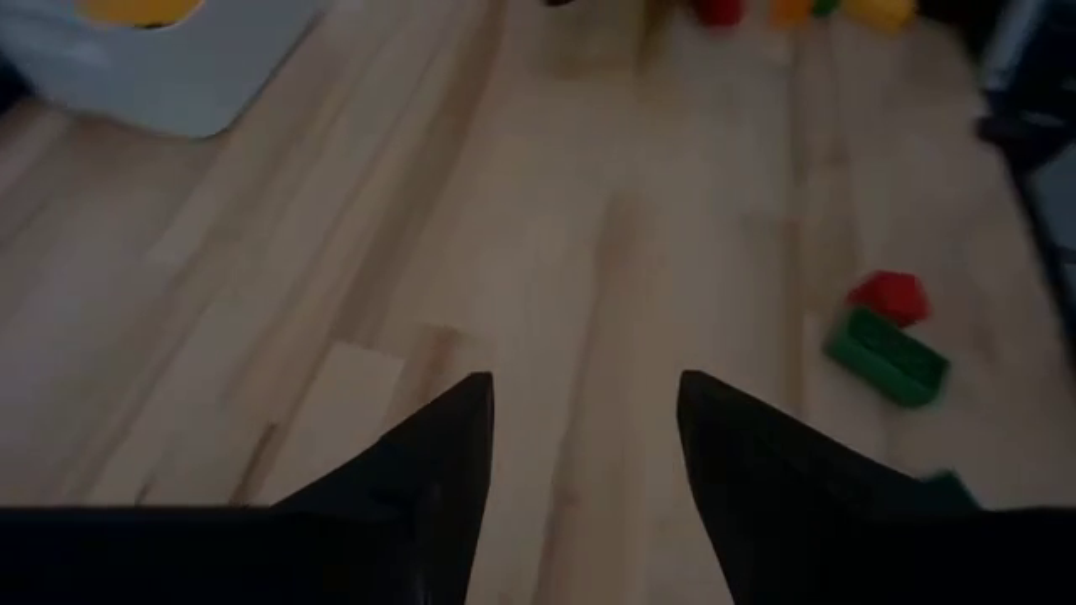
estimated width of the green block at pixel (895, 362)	36 mm.
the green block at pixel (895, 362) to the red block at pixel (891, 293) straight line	46 mm.
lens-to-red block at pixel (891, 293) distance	340 mm.
